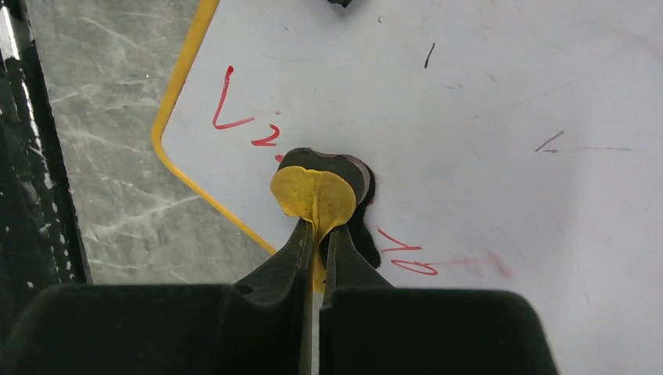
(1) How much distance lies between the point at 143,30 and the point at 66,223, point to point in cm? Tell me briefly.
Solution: roughly 14.1 cm
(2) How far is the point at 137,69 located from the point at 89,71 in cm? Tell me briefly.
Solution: I'd say 3.0 cm.
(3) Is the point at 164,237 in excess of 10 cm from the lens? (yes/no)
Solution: Yes.
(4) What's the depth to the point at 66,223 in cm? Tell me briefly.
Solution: 23.1 cm from the camera.
